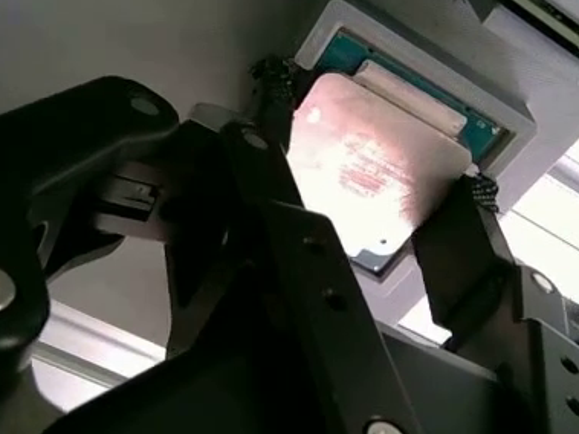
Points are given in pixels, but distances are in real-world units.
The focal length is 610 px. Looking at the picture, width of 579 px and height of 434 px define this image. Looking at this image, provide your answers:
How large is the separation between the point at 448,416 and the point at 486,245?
55 millimetres

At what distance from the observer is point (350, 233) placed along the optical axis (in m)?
0.155

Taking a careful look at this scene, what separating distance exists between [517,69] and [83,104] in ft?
0.326

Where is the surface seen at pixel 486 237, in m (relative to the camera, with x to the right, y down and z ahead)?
(0.042, 0.004, 0.127)

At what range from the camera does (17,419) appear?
0.066m

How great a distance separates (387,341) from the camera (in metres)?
0.085

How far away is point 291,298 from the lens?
3.04 inches

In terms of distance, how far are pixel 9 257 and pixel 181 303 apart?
1.55 inches

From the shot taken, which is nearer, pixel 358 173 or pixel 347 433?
pixel 347 433

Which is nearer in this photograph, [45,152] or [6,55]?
[45,152]

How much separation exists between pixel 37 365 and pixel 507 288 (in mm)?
184

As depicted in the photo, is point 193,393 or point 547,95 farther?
point 547,95

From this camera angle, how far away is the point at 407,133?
13.7 cm

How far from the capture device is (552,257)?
0.606 feet

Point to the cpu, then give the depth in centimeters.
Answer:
(364, 156), 14.1 centimeters

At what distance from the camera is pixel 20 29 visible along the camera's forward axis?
149mm

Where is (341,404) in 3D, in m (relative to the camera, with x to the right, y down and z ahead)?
(0.006, 0.020, 0.065)

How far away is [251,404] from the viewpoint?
0.070 meters
